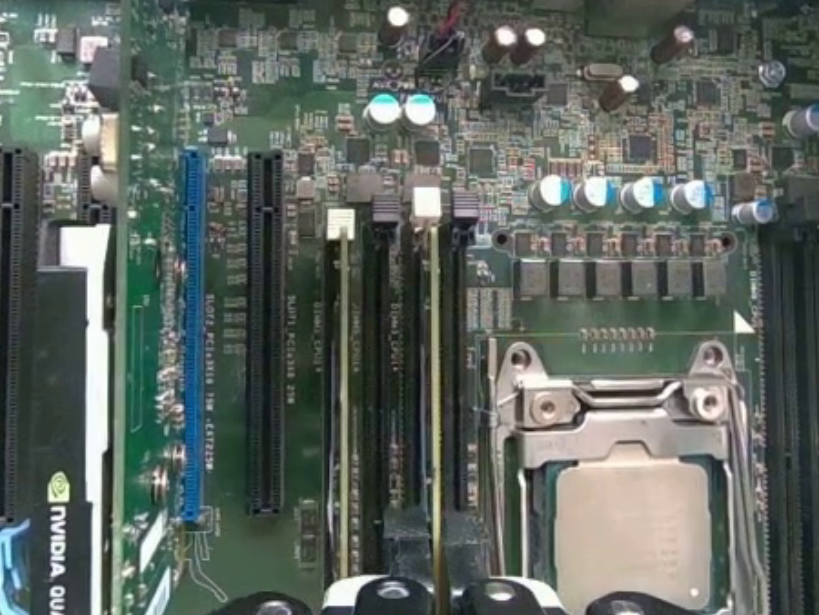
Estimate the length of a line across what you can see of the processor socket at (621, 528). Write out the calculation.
Real span ≈ 4.4 cm
Opposite edges: (554, 533), (712, 523)
Span in pixels = √((712 − 554)² + (533 − 523)²) = 158 px
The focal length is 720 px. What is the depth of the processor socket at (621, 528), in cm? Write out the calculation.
Distance from the camera = focal length × real span / span in pixels = 720 × 4.4 / 158 = 20.1 cm
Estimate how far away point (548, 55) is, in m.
0.200
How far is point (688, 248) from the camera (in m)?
0.202
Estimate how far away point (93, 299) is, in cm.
11.5
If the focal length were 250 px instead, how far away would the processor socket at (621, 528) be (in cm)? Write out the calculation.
Distance from the camera = focal length × real span / span in pixels = 250 × 4.4 / 158 = 7.0 cm
